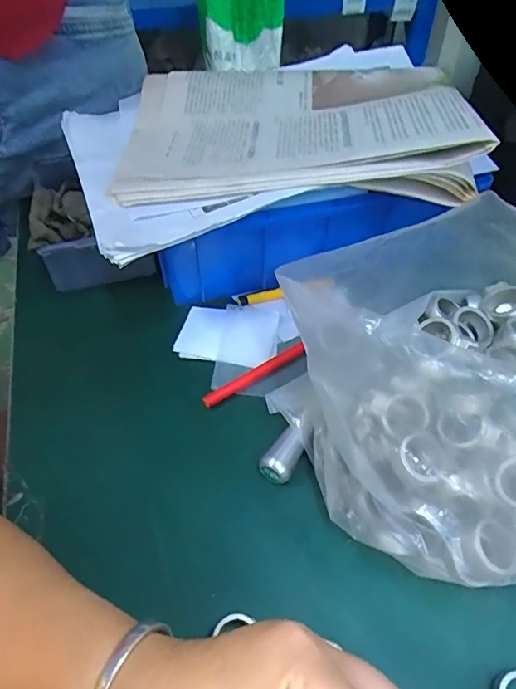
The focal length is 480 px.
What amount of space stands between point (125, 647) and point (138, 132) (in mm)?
375

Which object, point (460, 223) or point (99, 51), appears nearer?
point (460, 223)

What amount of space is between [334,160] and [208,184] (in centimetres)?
9.3

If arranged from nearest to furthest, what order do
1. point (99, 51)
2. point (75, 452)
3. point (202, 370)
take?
point (75, 452) < point (202, 370) < point (99, 51)

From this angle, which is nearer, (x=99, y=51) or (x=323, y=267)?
(x=323, y=267)

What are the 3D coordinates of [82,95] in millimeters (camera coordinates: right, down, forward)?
(-159, -225, 437)

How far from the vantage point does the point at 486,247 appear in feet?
0.909

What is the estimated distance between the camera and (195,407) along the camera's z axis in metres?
0.352

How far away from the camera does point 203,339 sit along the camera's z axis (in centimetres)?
38.4

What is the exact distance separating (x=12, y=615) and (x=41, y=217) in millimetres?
304

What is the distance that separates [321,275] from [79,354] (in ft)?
0.715

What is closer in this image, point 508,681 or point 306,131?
point 508,681

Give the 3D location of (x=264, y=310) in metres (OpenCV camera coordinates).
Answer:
(0.005, -0.029, 0.405)

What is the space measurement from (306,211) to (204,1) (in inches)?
43.67

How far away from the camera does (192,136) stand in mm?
403

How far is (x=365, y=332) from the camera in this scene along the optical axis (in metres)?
0.298

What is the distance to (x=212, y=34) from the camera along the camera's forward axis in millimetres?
1214

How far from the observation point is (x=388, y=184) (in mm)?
357

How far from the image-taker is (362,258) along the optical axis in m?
0.280

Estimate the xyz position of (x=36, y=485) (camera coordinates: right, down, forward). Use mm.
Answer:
(-145, 92, 316)

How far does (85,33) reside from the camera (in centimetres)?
40.6

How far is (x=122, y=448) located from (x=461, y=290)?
0.812ft

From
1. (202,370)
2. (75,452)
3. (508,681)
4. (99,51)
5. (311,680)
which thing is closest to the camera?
(311,680)
